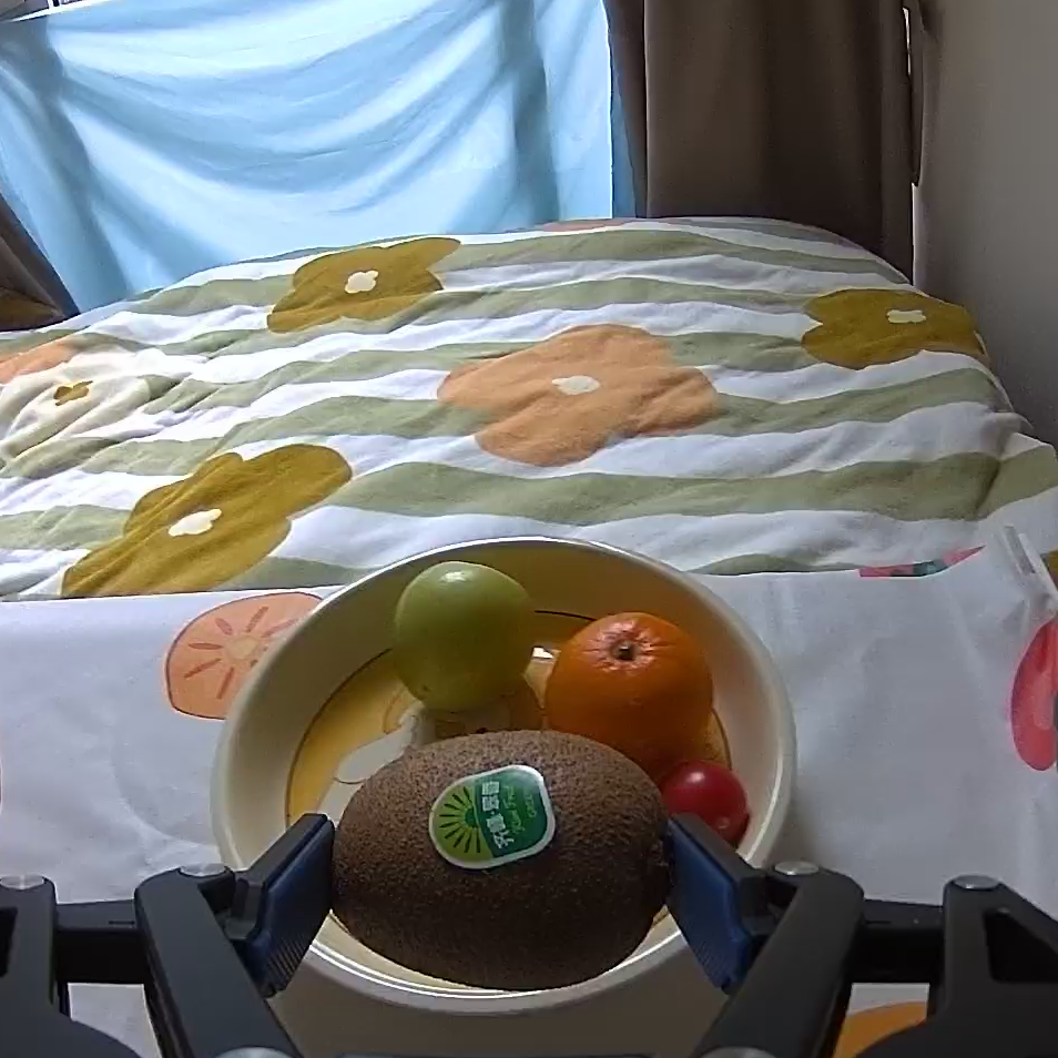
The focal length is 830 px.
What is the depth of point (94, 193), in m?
1.362
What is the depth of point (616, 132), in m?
1.247
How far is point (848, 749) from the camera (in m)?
0.284
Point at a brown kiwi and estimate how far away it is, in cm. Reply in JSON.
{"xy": [546, 921], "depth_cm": 11.4}
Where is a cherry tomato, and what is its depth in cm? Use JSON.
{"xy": [705, 791], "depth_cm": 24.5}
